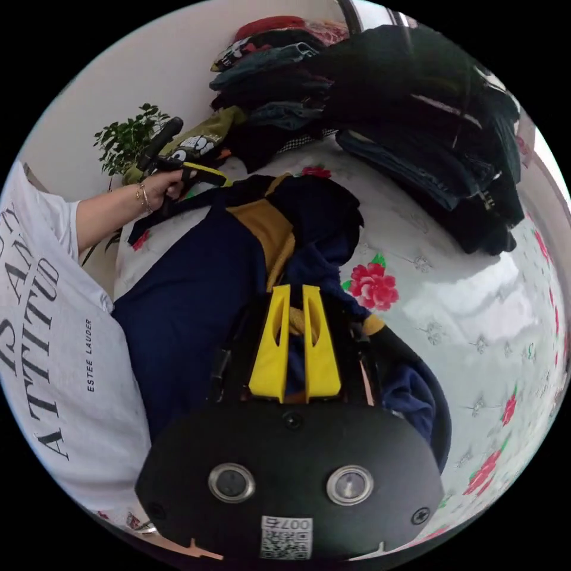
The spot at pixel 366,197 and the spot at pixel 342,430: which is further from the camera?
A. the spot at pixel 366,197
B. the spot at pixel 342,430

A

What's the distance between the spot at pixel 288,158 and the spot at pixel 373,203?
A. 12.5 inches
B. 30.2 inches
C. 8.0 inches
D. 19.4 inches

A

Work out which of the spot at pixel 370,226 and the spot at pixel 138,262 is closer to the camera.
A. the spot at pixel 370,226
B. the spot at pixel 138,262

A

Is it more than 20 inches from the camera to the spot at pixel 373,203?
A. No
B. Yes

A

camera to the spot at pixel 288,158 distance pls
A. 9.3 inches
B. 17.0 inches

B

How far from the camera would you say the spot at pixel 282,141 is?
A. 24.5 inches
B. 15.7 inches

B

